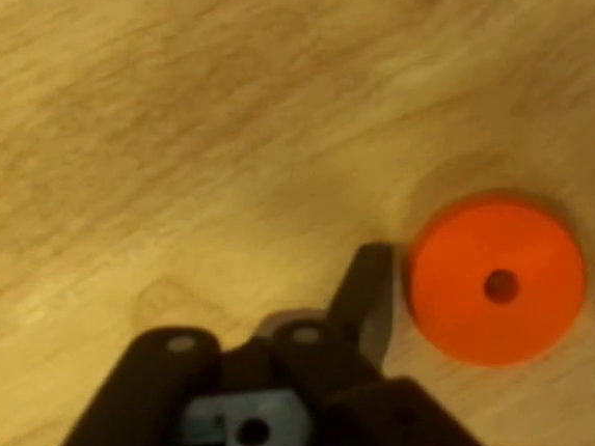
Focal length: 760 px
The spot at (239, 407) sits 11.5 cm from the camera.
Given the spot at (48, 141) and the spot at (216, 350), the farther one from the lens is the spot at (48, 141).
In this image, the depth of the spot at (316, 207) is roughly 16.2 cm.
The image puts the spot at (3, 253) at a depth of 17.0 cm.
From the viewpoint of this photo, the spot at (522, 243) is 15.5 cm away.
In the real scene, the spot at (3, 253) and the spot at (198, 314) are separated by 4.4 cm, point to point.
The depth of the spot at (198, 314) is 17.0 cm.
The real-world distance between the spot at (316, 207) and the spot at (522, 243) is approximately 4.4 cm.
